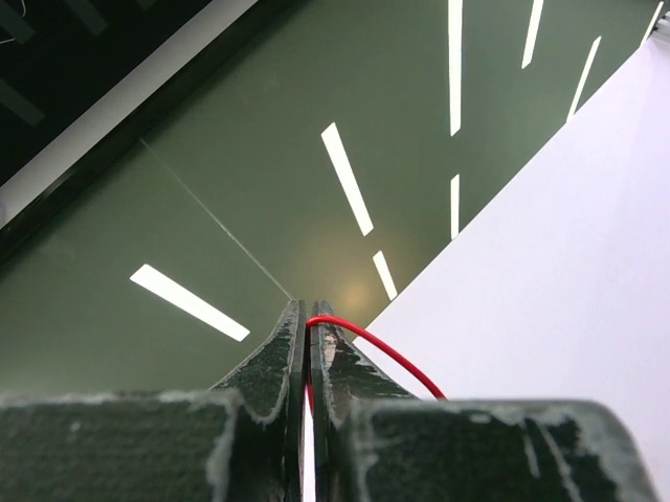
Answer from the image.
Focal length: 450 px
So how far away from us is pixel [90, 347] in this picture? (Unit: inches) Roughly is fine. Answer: 47 inches
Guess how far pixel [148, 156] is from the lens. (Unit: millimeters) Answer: 1327 millimeters
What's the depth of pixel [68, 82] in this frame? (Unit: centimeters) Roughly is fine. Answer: 123 centimeters
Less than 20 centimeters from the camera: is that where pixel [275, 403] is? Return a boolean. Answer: True
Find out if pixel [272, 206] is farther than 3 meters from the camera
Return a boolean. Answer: False
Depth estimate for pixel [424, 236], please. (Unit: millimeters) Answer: 1175 millimeters
